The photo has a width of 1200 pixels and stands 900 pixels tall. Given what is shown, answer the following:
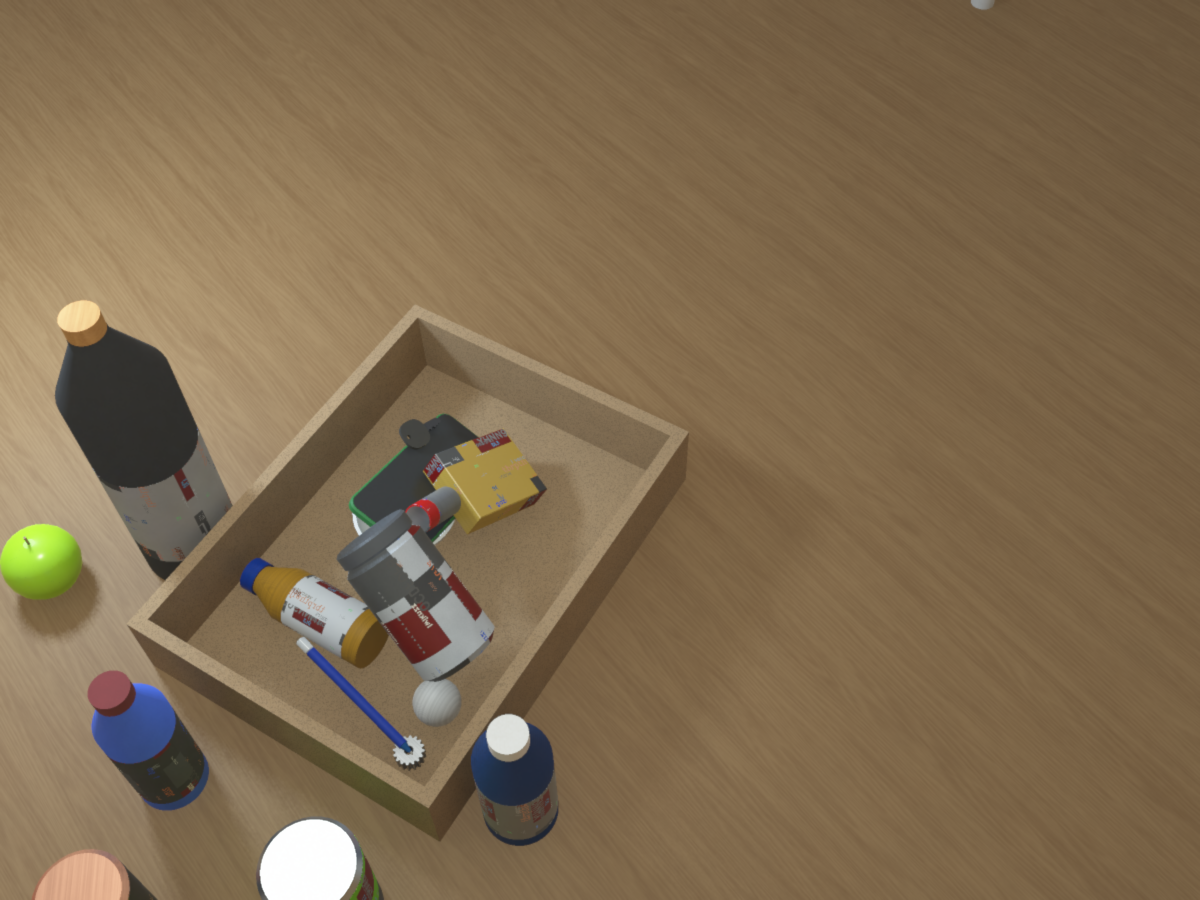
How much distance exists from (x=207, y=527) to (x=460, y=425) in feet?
0.81

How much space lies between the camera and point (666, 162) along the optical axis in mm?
1473

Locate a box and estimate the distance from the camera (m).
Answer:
(486, 479), 1.155 m

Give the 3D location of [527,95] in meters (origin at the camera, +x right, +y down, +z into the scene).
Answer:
(-0.086, -0.419, 1.544)

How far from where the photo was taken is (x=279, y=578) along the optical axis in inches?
43.66

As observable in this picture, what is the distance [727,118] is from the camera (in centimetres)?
151.5

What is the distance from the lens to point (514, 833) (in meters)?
1.00

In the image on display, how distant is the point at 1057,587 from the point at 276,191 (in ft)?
3.01

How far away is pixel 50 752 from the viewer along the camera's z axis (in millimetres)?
1074

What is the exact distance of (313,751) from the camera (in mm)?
1032

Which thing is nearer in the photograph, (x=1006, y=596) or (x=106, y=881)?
(x=106, y=881)

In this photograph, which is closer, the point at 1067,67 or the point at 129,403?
the point at 129,403

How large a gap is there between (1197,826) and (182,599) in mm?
839

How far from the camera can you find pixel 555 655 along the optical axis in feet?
3.58

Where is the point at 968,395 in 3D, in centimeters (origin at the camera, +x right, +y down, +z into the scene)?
(36.0, -5.3, 127.6)

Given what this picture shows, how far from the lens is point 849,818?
40.67 inches

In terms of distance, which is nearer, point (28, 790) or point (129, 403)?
point (129, 403)

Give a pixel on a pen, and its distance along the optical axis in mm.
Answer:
[354, 695], 1064 mm

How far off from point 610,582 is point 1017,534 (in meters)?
0.37
